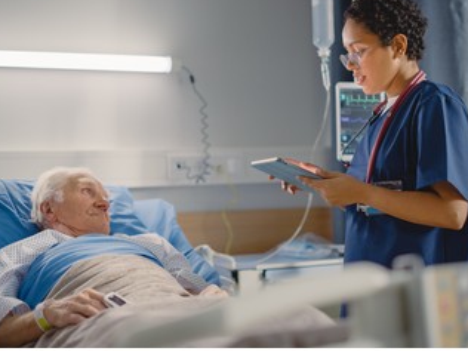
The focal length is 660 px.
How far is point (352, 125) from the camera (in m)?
1.966
